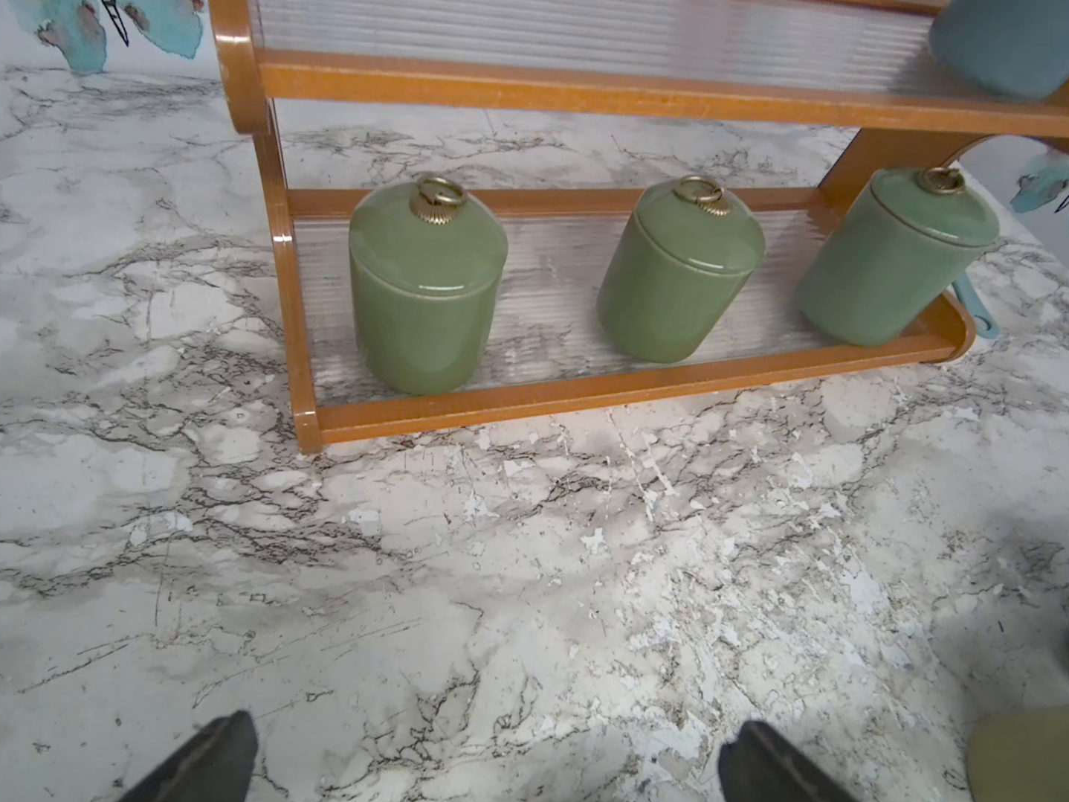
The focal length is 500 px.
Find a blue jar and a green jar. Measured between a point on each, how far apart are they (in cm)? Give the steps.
Blue jar: at (1015, 45), depth ≈ 25.8 cm
Green jar: at (425, 236), depth ≈ 21.9 cm
Difference in the image plane ≈ 31.9 cm
Depth difference = 25.8 - 21.9 = 3.9 cm
Total distance = √(difference in the image plane² + depth difference²) = √(31.9² + 3.9²) = 32.1 cm
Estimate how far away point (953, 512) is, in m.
0.33
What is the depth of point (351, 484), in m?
0.27
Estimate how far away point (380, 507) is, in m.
0.26
